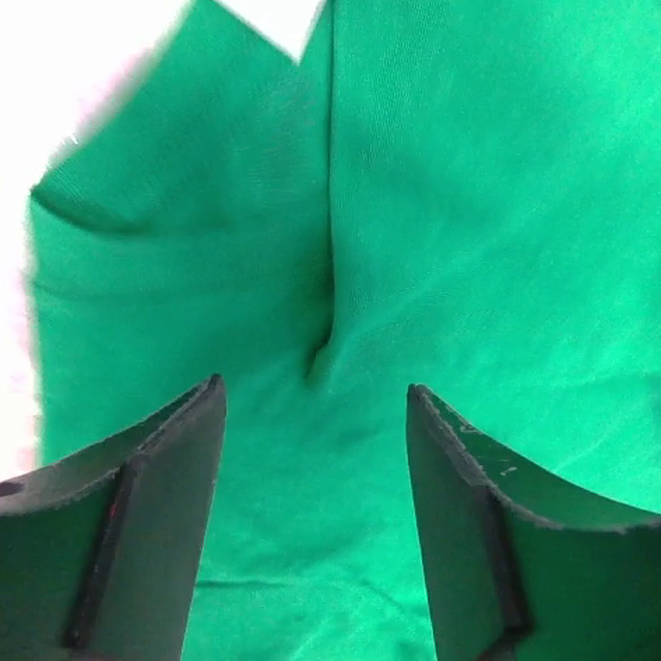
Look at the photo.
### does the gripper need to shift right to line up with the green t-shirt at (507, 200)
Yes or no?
Yes

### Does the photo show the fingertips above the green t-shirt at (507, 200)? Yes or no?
No

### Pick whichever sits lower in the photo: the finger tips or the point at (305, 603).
The point at (305, 603)

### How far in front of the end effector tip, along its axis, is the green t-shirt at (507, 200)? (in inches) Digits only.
2.5

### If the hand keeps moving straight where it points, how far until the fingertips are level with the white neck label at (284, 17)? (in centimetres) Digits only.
6.5

